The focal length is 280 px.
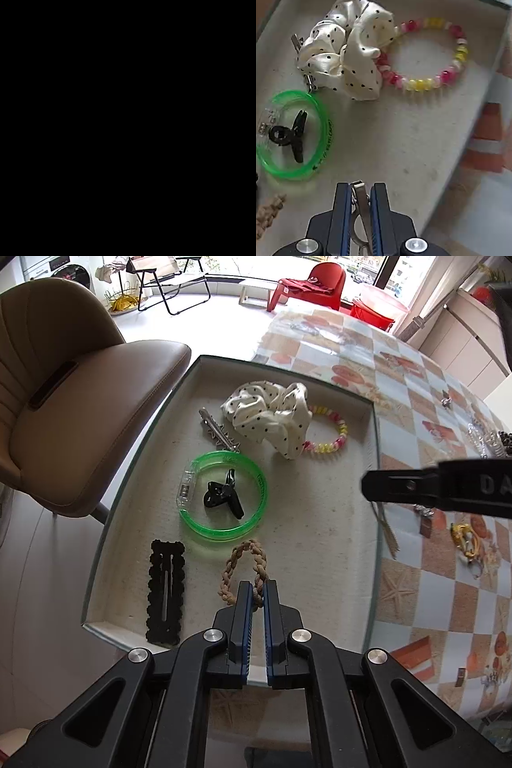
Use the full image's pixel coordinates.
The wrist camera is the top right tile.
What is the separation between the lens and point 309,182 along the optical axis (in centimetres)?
22.6

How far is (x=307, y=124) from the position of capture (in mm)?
233

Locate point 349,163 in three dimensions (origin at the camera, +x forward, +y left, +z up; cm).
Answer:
(21.9, 2.7, -2.8)

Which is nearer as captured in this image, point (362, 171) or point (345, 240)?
point (345, 240)

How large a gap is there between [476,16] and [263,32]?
19.6cm

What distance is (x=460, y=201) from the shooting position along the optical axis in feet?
0.639

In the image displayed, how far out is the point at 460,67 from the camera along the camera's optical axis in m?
0.202

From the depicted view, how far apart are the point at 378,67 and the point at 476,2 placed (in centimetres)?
9.4

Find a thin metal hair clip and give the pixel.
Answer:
(361,220)

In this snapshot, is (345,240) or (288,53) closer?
(345,240)

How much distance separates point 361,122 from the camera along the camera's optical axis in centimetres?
22.2

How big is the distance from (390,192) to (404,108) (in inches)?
2.58

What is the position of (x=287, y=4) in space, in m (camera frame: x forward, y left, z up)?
(0.249, 0.096, 0.125)

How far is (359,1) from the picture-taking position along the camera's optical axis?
0.692 feet

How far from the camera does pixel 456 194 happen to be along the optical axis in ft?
0.645

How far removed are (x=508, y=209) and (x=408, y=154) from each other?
88 millimetres

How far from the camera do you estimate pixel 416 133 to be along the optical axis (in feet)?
0.684

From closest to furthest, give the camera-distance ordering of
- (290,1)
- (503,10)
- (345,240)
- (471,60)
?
(345,240) → (503,10) → (471,60) → (290,1)
